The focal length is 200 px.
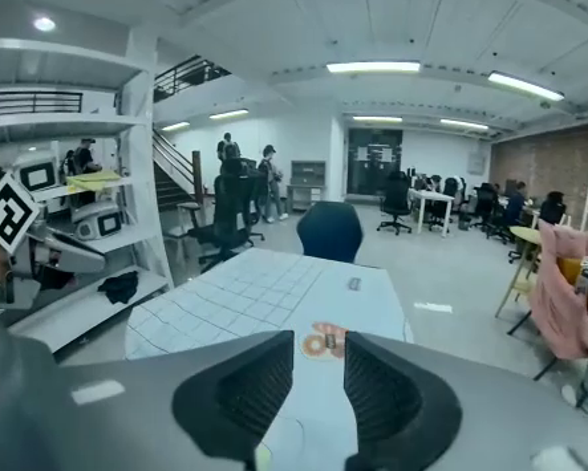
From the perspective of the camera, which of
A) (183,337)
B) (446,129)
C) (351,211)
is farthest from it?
(446,129)

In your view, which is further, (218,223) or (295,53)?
(295,53)

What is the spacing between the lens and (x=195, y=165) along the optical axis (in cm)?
424.9

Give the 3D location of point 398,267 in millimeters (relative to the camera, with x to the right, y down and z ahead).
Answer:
(1300, 406, 2271)

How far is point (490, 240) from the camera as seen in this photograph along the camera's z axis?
2.94 metres

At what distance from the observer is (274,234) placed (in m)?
3.35

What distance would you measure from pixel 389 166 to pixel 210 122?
5019 mm

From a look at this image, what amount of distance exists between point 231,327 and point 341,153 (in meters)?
4.85

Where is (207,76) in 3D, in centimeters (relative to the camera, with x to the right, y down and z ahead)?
(-197.3, -341.0, 356.3)

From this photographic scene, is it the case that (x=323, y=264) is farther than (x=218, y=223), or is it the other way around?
(x=218, y=223)

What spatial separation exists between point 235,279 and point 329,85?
429.3 cm

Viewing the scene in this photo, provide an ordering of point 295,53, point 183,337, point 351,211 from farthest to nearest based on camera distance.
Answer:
1. point 295,53
2. point 351,211
3. point 183,337

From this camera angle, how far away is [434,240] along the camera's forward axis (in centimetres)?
299.8

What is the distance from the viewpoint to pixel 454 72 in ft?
6.12

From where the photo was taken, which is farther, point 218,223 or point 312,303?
point 218,223

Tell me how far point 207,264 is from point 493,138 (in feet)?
22.12

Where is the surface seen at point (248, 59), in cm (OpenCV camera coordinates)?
(-79.6, -275.7, 254.5)

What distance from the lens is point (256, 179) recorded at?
6.295 feet

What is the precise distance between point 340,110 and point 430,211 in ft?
10.24

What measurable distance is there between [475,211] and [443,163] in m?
1.48

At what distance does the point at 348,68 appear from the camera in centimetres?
214.1

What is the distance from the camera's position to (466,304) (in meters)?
1.50

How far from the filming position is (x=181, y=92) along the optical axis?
385.4 centimetres
